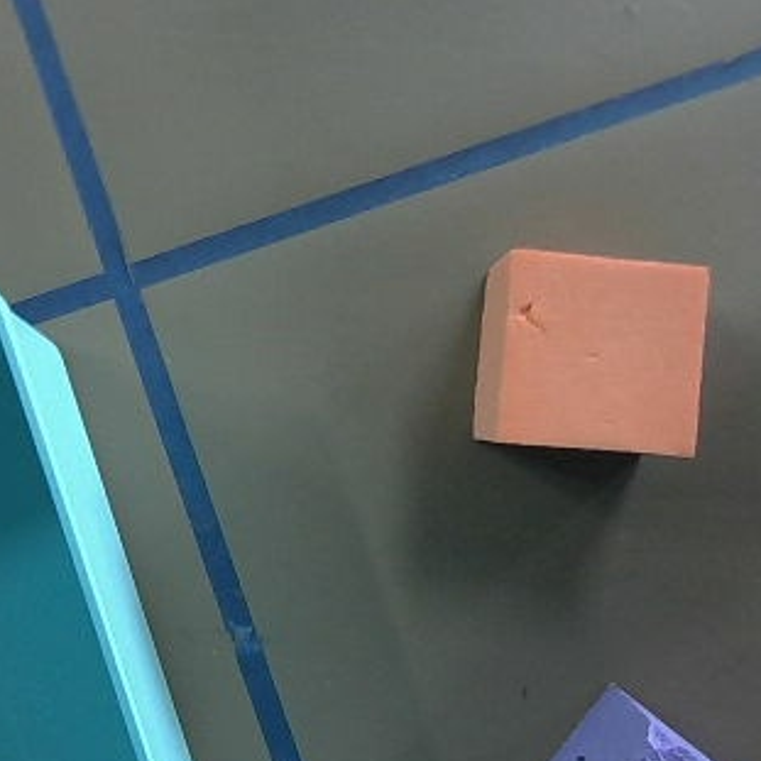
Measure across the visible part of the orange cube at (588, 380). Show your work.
Physical size ≈ 5.8 cm
Edge pixels: (583, 446), (599, 259)
Size in pixels = sqrt((599 - 583)^2 + (446 - 259)^2) = 188 px
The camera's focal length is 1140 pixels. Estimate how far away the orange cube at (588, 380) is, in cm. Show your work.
Depth = focal length * physical size / size in pixels = 1140 * 5.8 / 188 = 35.2 cm
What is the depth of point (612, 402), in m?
0.35
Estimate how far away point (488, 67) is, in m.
0.41
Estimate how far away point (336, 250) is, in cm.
41.0
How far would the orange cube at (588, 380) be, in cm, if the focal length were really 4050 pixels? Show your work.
Depth = focal length * physical size / size in pixels = 4050 * 5.8 / 188 = 124.9 cm
